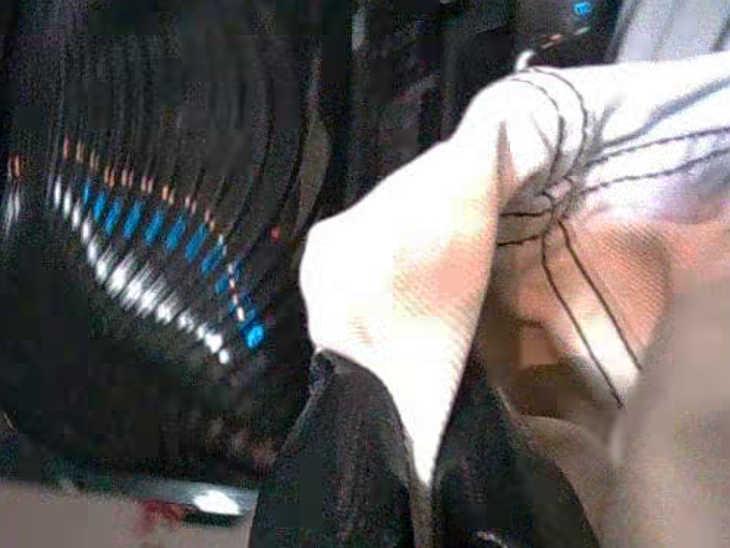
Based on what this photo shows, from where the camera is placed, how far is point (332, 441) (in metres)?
0.067

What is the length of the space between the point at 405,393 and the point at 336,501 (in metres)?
0.018

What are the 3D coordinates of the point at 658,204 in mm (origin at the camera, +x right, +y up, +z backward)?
(53, 13, -109)

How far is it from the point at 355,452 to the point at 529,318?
6.1 cm

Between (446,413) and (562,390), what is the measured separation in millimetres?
50

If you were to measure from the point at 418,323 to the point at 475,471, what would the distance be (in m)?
0.021

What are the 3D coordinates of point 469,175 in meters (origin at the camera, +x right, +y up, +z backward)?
(0.015, 0.014, -0.087)

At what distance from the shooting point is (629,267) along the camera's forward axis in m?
0.110

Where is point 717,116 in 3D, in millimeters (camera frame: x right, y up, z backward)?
(62, 28, -106)

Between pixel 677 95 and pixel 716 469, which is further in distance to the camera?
pixel 677 95

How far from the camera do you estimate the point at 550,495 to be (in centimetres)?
6.4

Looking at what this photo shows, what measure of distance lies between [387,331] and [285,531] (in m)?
0.029

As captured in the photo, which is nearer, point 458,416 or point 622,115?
point 458,416

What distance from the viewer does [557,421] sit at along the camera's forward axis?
105 millimetres

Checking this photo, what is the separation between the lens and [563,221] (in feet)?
0.369

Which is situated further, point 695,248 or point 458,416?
point 695,248

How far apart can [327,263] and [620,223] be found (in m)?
0.056

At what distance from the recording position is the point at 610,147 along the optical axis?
0.349 feet

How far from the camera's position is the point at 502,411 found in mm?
70

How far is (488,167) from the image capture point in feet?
0.287

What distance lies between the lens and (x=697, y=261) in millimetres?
105
